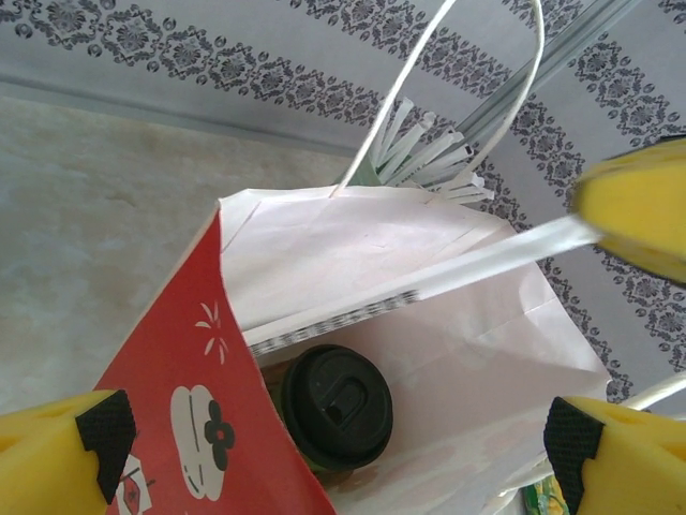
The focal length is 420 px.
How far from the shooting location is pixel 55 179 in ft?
1.25

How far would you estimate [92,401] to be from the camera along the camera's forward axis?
8.4cm

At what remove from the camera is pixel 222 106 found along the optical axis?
0.57 meters

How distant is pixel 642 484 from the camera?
0.220ft

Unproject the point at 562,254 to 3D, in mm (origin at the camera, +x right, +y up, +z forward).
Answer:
(406, 11, 752)

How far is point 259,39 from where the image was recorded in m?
0.50

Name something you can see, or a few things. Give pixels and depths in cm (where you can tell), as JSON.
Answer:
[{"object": "long white paper-wrapped stick", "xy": [429, 281]}, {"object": "takeout coffee", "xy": [336, 406], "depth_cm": 28.7}]

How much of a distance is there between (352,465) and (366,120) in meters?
0.58

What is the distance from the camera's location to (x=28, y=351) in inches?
11.87

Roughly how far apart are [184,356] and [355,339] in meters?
0.22

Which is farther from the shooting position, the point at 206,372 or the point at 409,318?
the point at 409,318

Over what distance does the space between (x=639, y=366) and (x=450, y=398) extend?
0.56 meters

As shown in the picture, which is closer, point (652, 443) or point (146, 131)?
point (652, 443)

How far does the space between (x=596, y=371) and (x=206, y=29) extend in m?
0.49

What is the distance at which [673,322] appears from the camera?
64.2 cm

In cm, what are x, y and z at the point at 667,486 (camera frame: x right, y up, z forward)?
(4.9, -3.4, 6.2)

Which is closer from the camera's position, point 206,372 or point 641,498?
point 641,498

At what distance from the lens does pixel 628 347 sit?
2.247 ft
